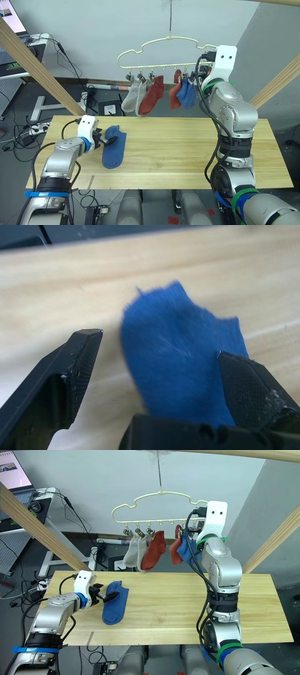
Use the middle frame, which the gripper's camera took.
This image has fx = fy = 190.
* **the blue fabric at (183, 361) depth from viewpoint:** 11cm.
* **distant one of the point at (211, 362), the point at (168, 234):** The point at (168, 234).
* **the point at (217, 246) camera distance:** 16cm.
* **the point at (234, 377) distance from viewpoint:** 9cm.
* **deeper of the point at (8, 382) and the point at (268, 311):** The point at (268, 311).
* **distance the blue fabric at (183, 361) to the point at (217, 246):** 11cm.
